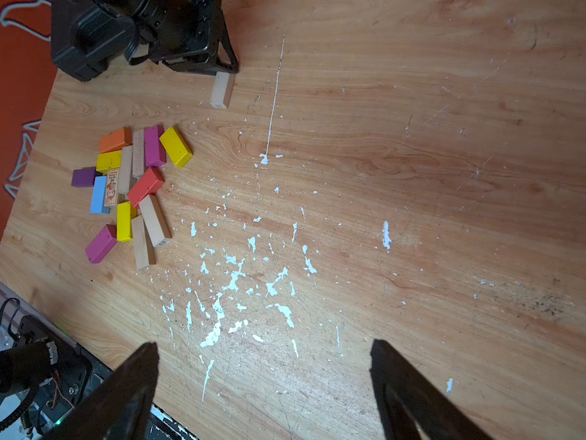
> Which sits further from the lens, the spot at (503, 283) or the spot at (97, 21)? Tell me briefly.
The spot at (97, 21) is further.
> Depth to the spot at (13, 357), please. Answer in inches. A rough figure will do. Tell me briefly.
It's about 13 inches away.
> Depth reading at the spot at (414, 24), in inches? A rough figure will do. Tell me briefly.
Around 12 inches.
